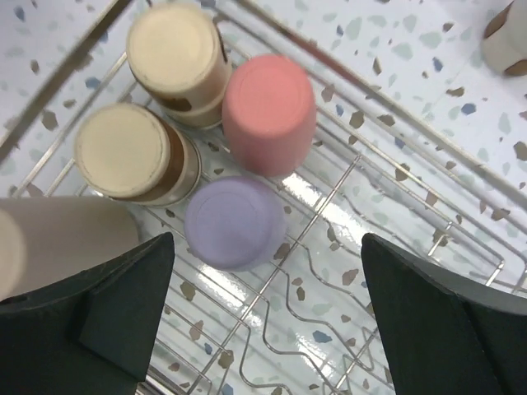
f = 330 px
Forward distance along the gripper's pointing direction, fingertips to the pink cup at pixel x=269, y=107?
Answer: 3.4 in
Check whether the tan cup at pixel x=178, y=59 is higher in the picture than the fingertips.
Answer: yep
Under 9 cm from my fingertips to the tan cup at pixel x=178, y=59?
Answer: nope
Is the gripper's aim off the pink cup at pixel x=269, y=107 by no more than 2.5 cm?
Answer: yep
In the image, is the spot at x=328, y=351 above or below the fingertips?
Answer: below
